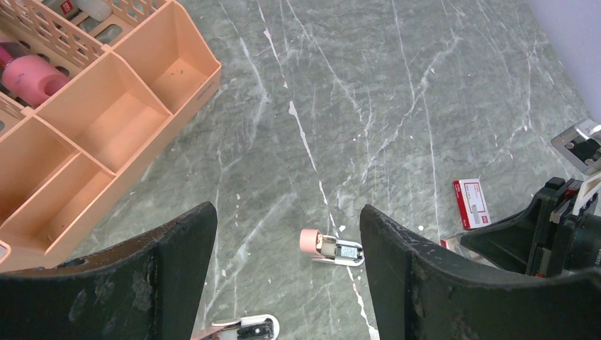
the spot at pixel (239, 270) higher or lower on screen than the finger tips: lower
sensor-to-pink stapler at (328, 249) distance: 33.5 centimetres
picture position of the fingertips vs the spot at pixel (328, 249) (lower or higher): higher
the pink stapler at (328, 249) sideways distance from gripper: 3.7 centimetres to the right
